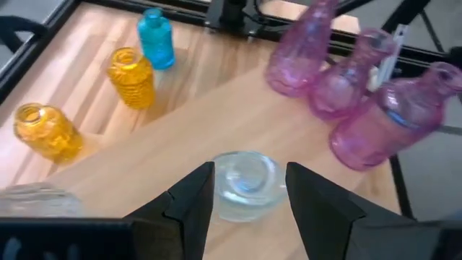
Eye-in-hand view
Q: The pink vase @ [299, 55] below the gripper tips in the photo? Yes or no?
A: no
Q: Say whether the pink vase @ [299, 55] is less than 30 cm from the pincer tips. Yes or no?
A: yes
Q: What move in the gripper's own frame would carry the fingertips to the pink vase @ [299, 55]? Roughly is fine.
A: right: 7 cm, up: 5 cm and forward: 19 cm
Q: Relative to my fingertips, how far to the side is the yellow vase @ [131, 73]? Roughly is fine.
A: left: 17 cm
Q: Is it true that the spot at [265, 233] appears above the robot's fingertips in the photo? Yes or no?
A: no
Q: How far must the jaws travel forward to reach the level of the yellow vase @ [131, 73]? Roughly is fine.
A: 28 cm
